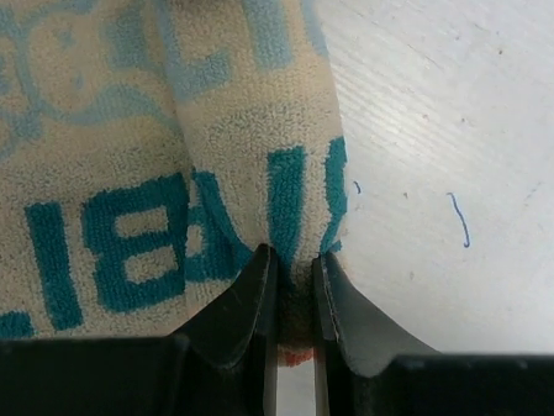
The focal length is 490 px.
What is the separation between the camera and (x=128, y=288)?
17.3 cm

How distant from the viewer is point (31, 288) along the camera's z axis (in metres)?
0.17

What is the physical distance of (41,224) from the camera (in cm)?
17.0

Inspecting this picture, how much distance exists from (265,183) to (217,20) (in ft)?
0.16

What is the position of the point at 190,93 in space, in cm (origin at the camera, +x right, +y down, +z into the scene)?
(-2.6, -3.5, 14.7)

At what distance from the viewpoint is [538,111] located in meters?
0.19

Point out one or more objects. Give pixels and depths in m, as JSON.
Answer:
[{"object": "cloth", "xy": [80, 143], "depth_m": 0.169}]

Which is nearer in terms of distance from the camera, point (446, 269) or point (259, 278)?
point (259, 278)

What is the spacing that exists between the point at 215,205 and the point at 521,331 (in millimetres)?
142

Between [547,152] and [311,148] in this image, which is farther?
[547,152]

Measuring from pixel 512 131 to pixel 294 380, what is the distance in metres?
0.13

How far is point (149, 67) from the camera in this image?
16.7 centimetres

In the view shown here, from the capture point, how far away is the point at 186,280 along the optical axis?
0.17m

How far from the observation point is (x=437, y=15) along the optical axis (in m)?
0.18

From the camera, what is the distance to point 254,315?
92mm

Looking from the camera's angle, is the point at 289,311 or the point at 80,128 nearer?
the point at 289,311

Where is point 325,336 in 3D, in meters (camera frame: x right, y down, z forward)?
(0.008, 0.022, 0.084)

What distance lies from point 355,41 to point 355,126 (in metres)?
0.03
